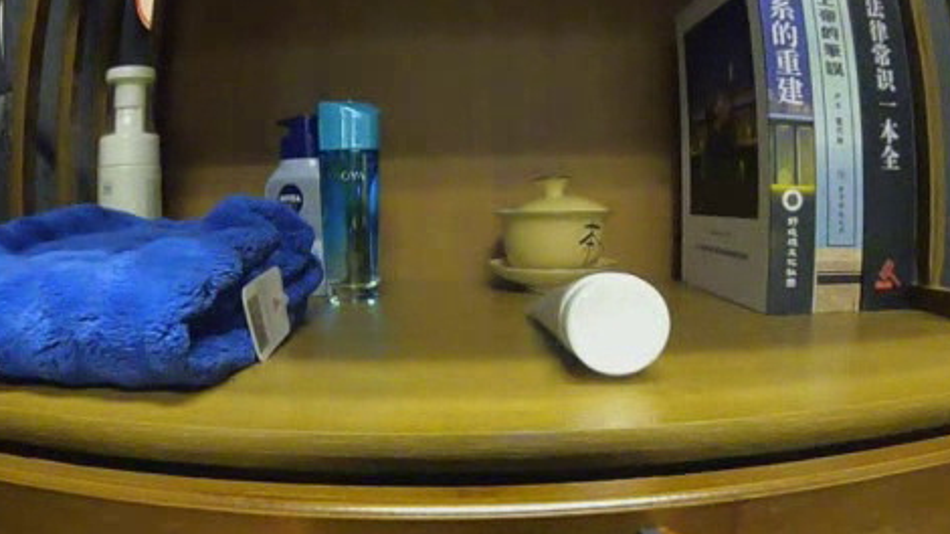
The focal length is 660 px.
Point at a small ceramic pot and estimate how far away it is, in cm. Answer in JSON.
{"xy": [552, 227], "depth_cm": 44.8}
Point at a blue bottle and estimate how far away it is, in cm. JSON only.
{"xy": [346, 120], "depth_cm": 41.5}
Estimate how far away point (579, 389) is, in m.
0.223
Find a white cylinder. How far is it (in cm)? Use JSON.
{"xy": [607, 318], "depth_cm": 23.5}
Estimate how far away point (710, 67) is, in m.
0.427
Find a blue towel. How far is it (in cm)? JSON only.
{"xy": [77, 298], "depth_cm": 20.0}
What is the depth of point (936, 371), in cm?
21.4
